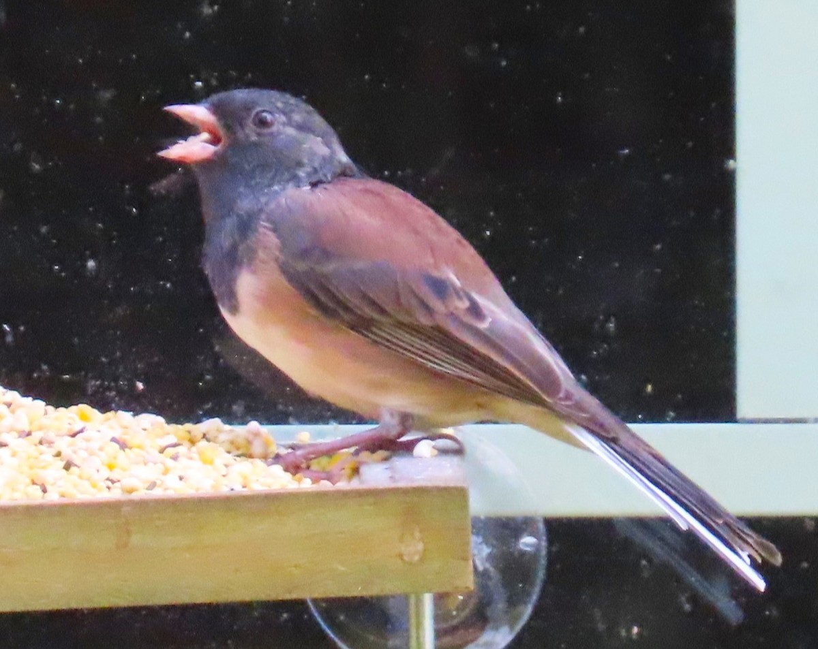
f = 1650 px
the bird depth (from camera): 31.3 cm
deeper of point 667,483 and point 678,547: point 678,547
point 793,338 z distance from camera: 36.2 cm
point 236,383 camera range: 38.7 cm
